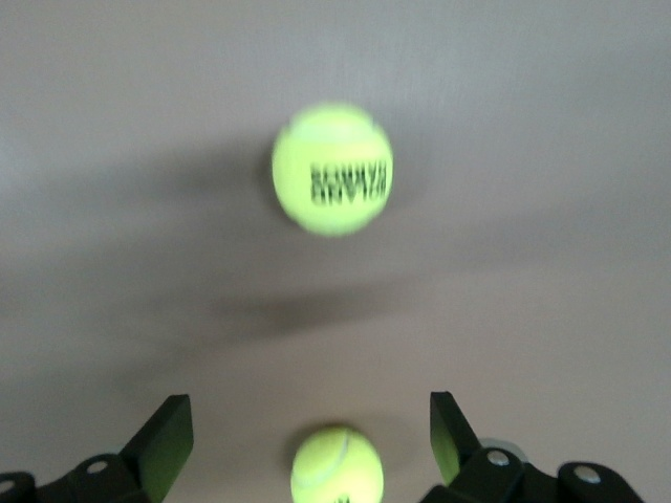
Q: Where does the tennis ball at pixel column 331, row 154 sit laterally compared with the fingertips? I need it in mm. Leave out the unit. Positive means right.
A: +8
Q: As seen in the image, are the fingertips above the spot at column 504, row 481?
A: yes
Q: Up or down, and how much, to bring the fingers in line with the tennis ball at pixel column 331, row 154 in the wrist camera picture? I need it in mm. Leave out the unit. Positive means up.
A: +103
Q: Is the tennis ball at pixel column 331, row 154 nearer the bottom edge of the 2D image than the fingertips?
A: no
